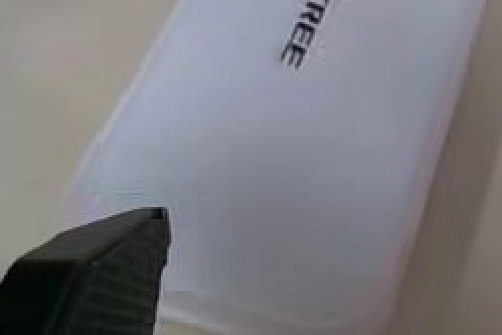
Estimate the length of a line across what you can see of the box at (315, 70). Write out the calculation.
Physical span ≈ 7.1 cm
Endpoints: (165, 24), (450, 113)
Apparent span = √((450 − 165)² + (113 − 24)²) = 299 px
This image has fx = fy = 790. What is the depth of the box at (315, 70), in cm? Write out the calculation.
Depth = focal length × physical span ÷ apparent span = 790 × 7.1 ÷ 299 = 18.8 cm
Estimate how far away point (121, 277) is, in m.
0.084
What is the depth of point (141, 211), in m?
0.102
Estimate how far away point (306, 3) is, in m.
0.189
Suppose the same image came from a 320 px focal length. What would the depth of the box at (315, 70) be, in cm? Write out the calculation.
Depth = focal length × physical span ÷ apparent span = 320 × 7.1 ÷ 299 = 7.6 cm
